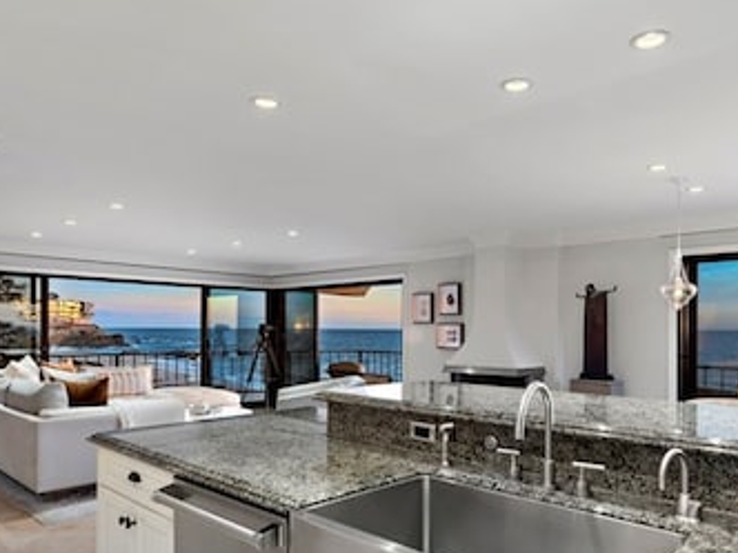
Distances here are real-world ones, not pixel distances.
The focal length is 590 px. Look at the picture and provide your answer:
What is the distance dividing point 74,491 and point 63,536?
110cm

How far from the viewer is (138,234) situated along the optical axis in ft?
21.6

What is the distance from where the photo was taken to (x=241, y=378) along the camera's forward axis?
9753mm

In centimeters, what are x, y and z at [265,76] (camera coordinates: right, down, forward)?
(-40, -79, 256)

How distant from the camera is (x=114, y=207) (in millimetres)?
5246

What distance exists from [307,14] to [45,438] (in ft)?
12.4

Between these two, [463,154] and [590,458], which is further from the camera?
[463,154]

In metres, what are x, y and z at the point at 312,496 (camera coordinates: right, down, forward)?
(-0.15, 0.59, 1.54)

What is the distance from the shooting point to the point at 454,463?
189 cm

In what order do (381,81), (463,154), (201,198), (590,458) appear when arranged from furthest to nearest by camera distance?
(201,198), (463,154), (381,81), (590,458)

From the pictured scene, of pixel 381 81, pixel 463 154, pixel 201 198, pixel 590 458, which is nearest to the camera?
pixel 590 458

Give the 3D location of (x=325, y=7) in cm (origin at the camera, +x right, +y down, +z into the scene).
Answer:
(-12, -84, 202)

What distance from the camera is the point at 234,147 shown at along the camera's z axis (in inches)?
139

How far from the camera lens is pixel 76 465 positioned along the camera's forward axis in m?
4.56

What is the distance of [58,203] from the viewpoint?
5.10 metres

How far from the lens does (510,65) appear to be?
2.37m

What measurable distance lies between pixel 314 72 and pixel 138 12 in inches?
26.3

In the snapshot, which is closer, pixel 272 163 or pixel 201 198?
pixel 272 163

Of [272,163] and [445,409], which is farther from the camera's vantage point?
[272,163]

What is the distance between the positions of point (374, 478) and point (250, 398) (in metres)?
8.43

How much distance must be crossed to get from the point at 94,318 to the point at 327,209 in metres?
4.72

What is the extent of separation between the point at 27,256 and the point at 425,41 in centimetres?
669

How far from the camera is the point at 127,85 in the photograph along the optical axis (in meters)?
2.69
